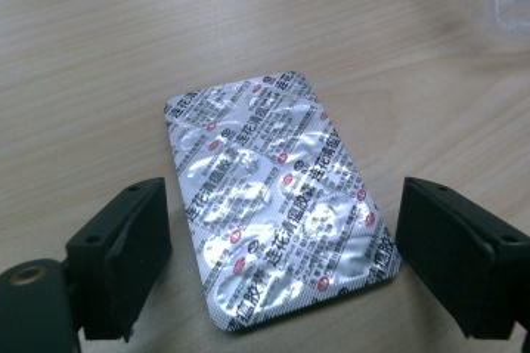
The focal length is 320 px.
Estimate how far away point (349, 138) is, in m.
0.124
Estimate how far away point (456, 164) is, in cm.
11.8
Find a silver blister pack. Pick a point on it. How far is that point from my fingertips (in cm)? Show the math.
Where the fingertips would meet: pixel (279, 198), depth ≈ 11.4 cm
Silver blister pack: pixel (294, 247), depth ≈ 9.6 cm
Ahead = object depth - fingertip depth = 9.6 - 11.4 = -1.8 cm
Right of the fingertips ≈ 0.3 cm
Down from the fingertips ≈ 1.3 cm
Straight-line distance = √(ahead² + right² + down²) = √((-1.8)² + 0.3² + 1.3²) = 2.2 cm
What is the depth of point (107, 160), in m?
0.119
